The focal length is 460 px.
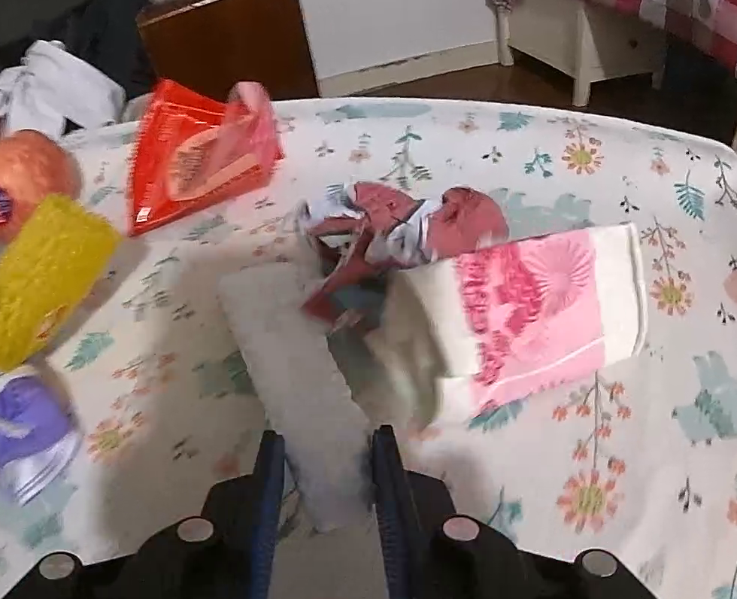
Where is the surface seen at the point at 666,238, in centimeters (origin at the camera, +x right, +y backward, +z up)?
(13.8, -18.1, 3.0)

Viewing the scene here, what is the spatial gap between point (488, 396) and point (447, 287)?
37mm

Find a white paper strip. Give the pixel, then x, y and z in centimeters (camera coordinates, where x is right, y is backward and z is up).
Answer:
(301, 384), at (-1.9, -13.0, -2.4)

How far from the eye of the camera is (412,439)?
0.143 meters

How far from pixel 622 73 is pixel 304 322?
148.4 cm

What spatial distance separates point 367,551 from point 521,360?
2.90 inches

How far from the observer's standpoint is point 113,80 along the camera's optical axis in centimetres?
53.7

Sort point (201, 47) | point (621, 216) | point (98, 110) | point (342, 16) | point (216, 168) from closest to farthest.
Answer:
point (621, 216) < point (216, 168) < point (201, 47) < point (98, 110) < point (342, 16)

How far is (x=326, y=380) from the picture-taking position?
13.2cm

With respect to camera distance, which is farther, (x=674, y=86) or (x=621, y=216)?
(x=674, y=86)

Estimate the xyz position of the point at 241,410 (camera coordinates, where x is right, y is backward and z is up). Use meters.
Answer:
(-0.045, -0.156, -0.039)

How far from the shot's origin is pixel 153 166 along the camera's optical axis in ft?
0.751

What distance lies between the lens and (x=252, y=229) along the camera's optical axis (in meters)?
0.217

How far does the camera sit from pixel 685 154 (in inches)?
7.83

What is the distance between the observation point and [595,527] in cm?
11.4

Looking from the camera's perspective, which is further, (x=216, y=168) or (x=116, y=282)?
(x=216, y=168)

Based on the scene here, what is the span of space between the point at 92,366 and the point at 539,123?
0.251m

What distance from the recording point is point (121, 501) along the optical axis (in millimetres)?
135
